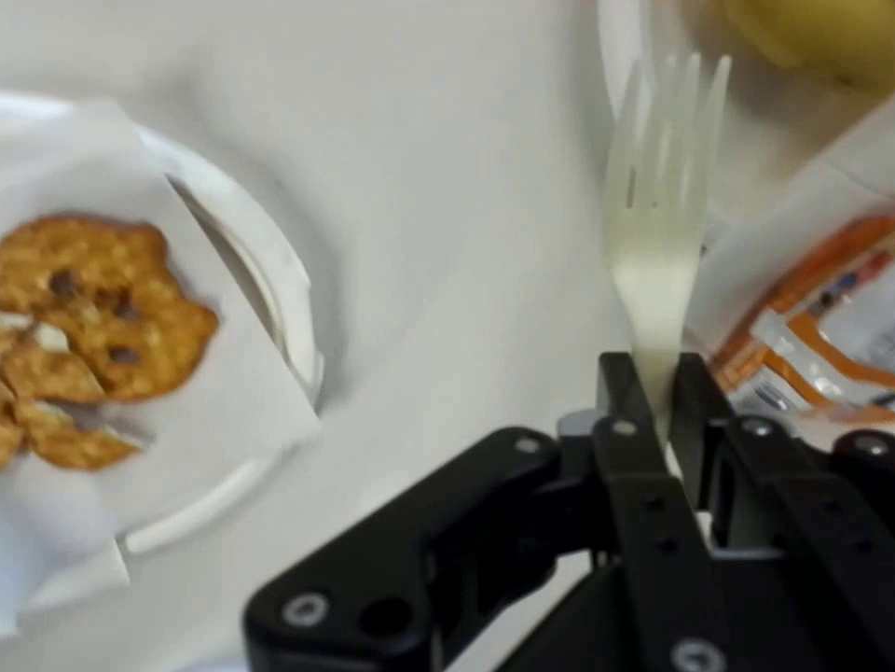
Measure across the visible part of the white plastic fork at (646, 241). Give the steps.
Physical size ≈ 2.4 cm
Endpoints: (603, 235), (701, 250)
Size in the image = sqrt((701 - 603)^2 + (250 - 235)^2) = 99 px
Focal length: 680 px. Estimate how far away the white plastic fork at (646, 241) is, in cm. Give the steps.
Depth = focal length * physical size / size in the image = 680 * 2.4 / 99 = 16.5 cm
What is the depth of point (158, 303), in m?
0.192
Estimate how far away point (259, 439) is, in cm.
22.7
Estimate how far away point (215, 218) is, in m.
0.193
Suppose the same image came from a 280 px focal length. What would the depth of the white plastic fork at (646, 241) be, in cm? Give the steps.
Depth = focal length * physical size / size in the image = 280 * 2.4 / 99 = 6.8 cm
